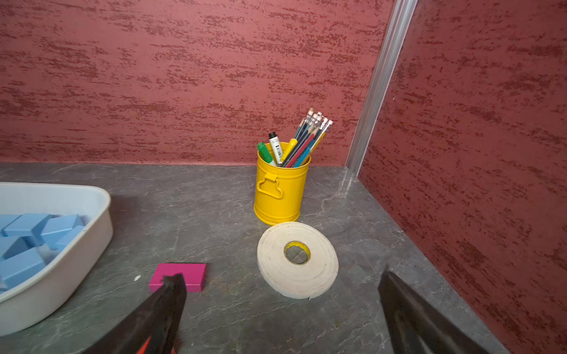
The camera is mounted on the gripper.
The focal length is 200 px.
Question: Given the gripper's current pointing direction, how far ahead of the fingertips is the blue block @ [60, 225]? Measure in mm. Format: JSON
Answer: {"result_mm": 143}

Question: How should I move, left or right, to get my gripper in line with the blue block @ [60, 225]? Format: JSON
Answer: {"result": "left"}

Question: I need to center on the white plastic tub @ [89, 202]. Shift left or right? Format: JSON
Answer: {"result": "left"}

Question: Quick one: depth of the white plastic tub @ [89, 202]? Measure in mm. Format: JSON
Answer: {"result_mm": 291}

